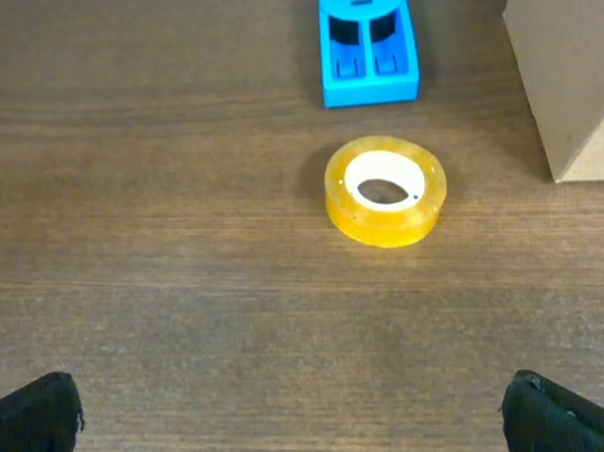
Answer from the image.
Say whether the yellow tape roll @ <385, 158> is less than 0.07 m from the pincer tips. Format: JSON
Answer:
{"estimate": false}
